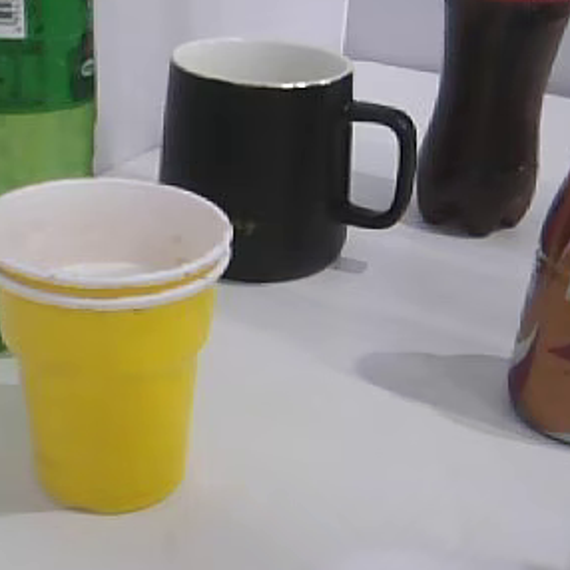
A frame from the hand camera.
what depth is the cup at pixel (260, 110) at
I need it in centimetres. 40.3 centimetres from the camera.
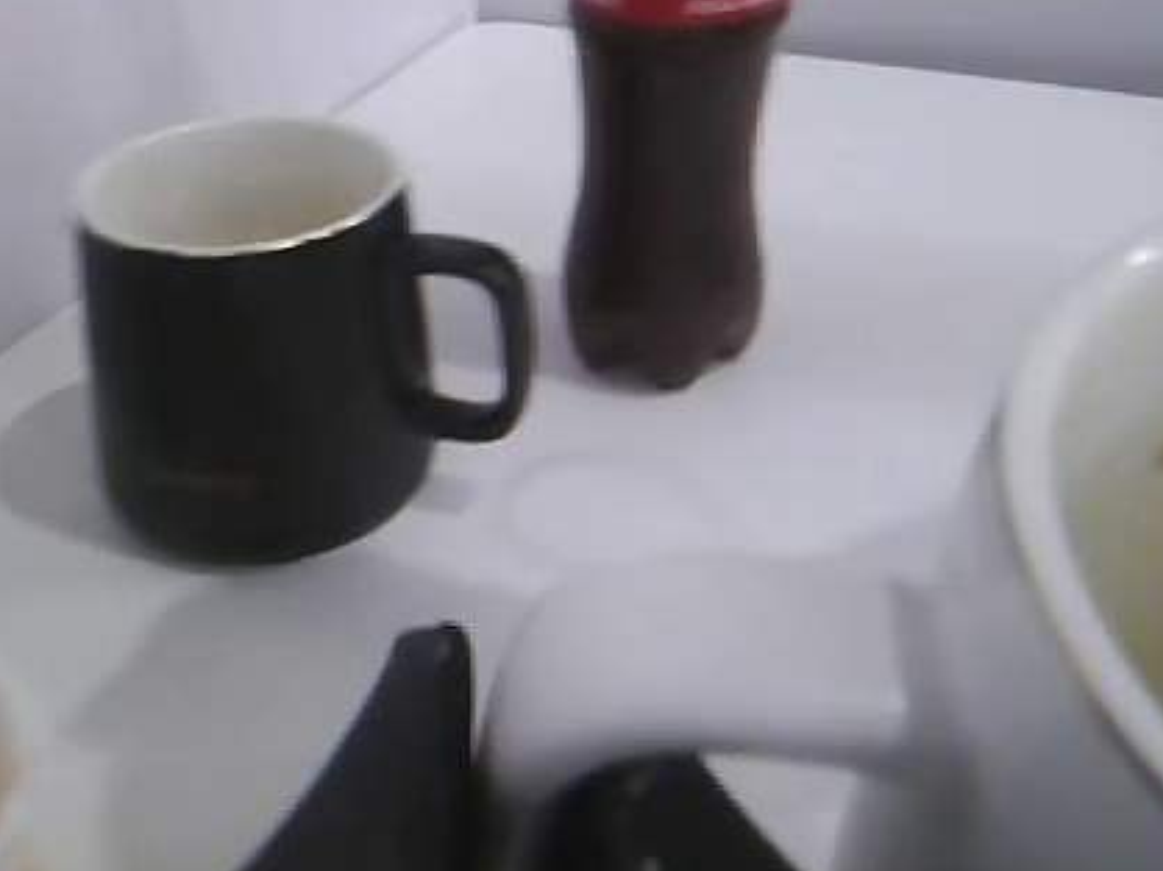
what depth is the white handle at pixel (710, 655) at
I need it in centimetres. 8.8 centimetres from the camera.
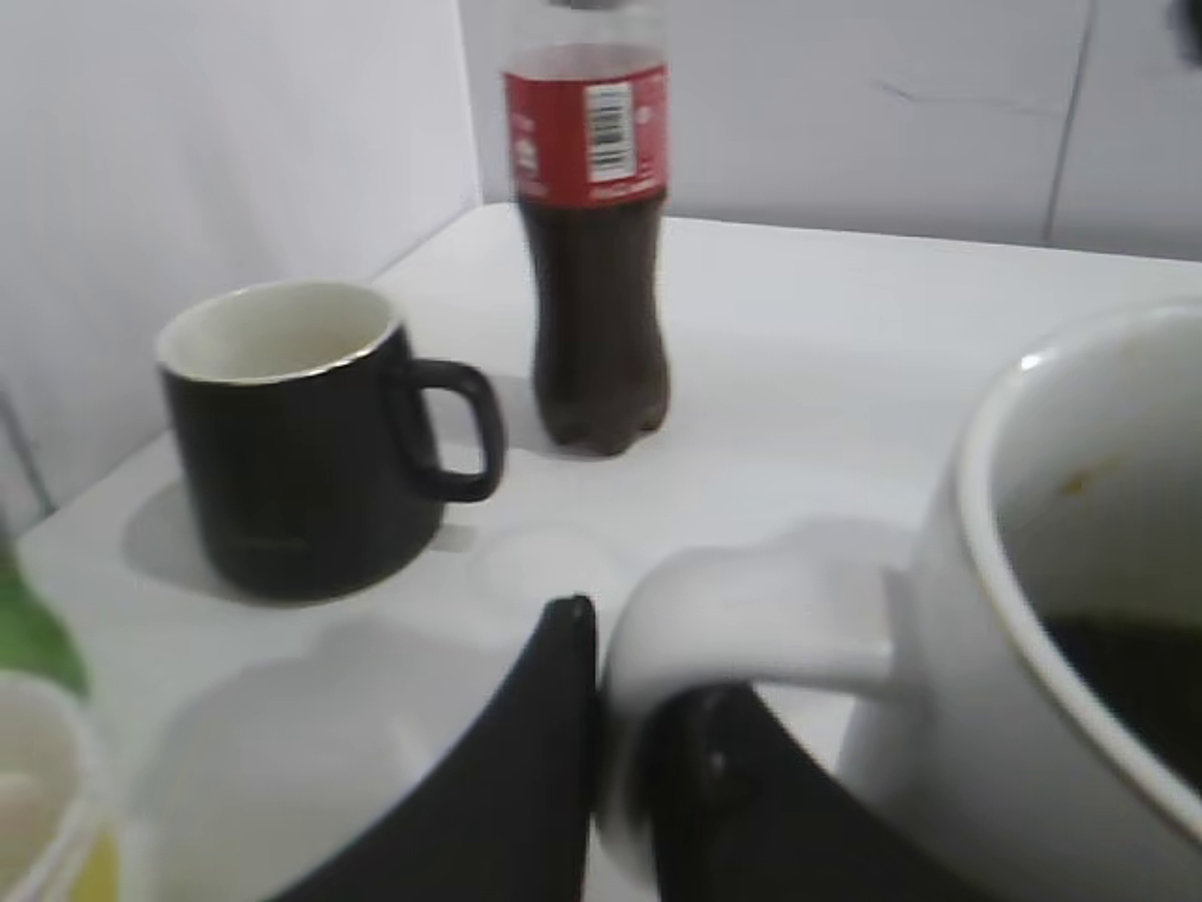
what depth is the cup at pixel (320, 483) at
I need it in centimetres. 30.6 centimetres from the camera.
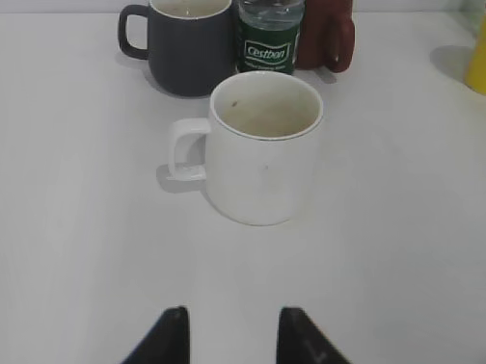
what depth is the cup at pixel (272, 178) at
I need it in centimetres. 33.6 centimetres from the camera.
